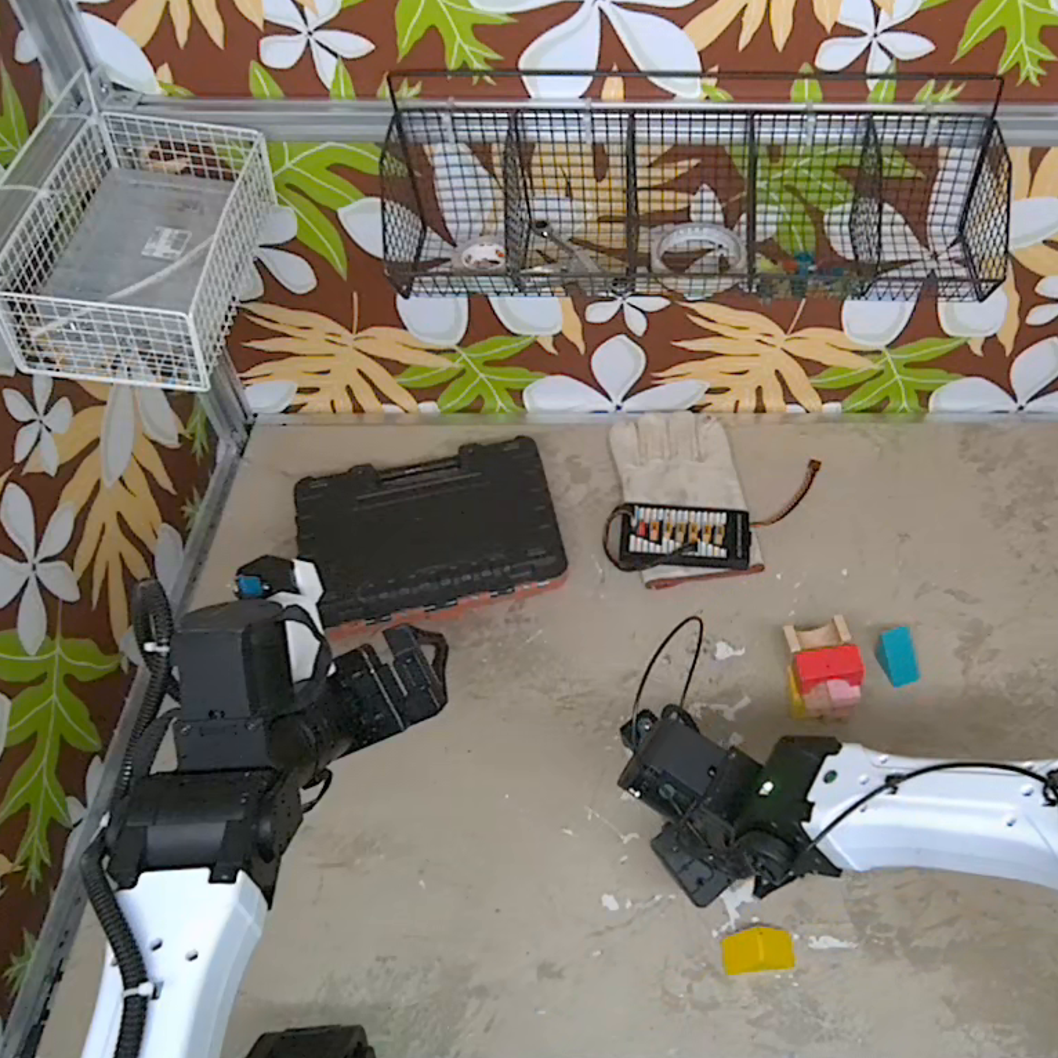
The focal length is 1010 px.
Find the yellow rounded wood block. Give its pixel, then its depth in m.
(746, 949), 0.837 m
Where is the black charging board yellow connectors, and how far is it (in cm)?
(640, 533), 108.3 cm
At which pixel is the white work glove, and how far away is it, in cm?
(666, 459), 117.1 cm
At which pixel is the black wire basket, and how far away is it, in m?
(517, 187), 0.984 m
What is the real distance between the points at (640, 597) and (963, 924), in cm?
43.6
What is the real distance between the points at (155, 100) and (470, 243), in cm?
30.8
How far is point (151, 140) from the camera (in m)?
0.93
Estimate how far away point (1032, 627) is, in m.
1.05
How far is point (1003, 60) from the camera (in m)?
0.92
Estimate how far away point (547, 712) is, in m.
0.99
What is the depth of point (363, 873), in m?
0.89
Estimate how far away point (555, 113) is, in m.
0.92
